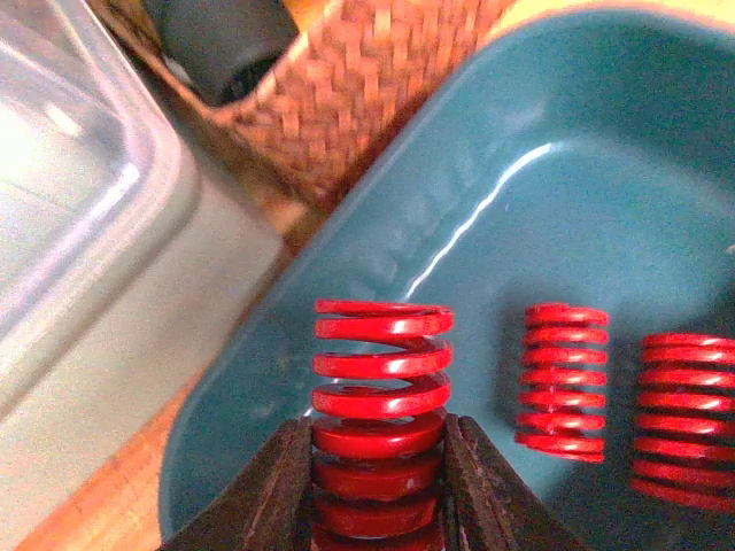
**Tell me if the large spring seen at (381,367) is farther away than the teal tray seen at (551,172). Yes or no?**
no

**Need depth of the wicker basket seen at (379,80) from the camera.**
19.9 cm

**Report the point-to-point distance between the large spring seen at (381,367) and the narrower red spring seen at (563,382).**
10.9 cm

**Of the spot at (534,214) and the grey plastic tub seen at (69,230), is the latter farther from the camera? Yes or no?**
no

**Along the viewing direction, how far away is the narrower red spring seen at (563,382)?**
16.3 cm

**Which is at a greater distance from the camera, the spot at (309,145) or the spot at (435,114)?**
the spot at (309,145)

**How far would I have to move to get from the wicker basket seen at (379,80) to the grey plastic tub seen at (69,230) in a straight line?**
13.7 cm

